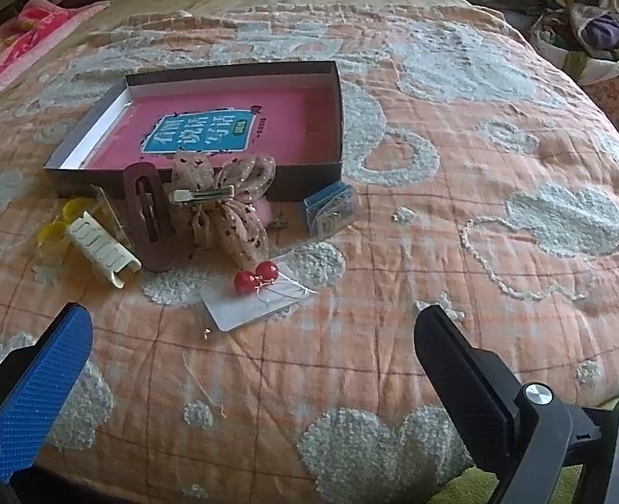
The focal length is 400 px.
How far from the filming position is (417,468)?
0.226m

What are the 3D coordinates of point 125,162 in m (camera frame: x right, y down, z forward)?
(-0.201, -0.095, 0.394)

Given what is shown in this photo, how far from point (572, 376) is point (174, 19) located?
2.945 ft

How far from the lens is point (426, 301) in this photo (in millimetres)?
279

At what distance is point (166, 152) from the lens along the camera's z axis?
403 millimetres

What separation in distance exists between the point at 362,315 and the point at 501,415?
0.205 m

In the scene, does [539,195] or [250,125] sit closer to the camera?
[539,195]

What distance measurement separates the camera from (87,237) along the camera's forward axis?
0.283 meters

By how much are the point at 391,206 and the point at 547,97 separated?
0.350 meters

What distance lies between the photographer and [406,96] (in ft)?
1.532

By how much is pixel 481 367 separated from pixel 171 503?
0.872 feet

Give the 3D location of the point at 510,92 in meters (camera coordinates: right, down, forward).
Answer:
(0.291, -0.209, 0.474)

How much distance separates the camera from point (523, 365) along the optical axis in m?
0.243

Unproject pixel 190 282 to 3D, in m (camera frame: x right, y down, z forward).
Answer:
(-0.091, 0.025, 0.300)

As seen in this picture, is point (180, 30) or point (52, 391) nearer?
point (52, 391)

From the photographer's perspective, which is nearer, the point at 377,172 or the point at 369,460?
the point at 369,460

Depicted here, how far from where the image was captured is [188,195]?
287 mm

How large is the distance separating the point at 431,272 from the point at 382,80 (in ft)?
1.046

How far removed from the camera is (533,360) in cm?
24.5

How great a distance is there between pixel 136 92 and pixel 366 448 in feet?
1.703

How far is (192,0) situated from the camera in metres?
0.920

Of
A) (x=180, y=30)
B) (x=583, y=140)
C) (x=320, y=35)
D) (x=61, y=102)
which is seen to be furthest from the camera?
(x=180, y=30)

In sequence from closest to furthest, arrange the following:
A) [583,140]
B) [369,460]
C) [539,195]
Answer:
[369,460]
[539,195]
[583,140]
